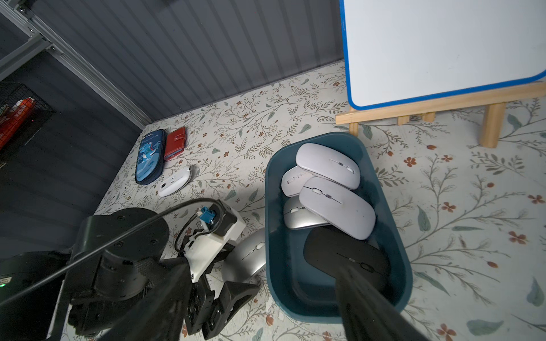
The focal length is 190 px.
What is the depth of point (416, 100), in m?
0.264
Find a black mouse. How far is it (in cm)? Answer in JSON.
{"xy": [332, 250], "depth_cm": 28.1}
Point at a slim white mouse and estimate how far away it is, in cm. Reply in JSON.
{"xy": [325, 197], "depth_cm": 29.4}
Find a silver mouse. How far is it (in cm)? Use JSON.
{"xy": [245, 259], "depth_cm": 30.3}
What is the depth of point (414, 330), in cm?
6.1
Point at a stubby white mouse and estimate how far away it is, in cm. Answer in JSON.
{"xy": [296, 176], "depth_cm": 35.7}
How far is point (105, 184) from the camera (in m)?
0.724
